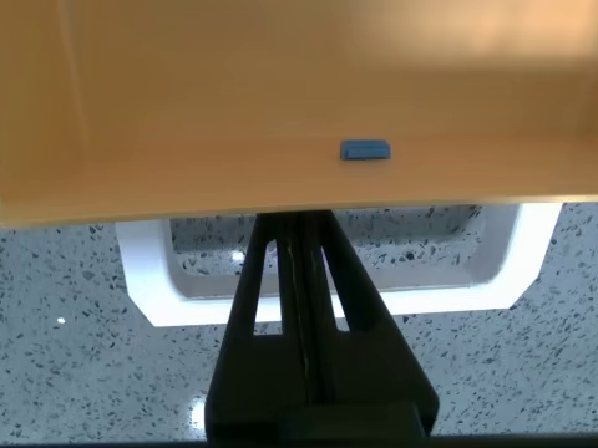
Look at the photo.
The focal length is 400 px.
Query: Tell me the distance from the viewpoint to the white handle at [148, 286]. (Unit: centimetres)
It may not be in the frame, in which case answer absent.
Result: roughly 14.4 centimeters
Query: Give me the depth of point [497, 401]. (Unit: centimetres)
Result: roughly 24.0 centimeters
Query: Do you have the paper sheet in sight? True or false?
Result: false
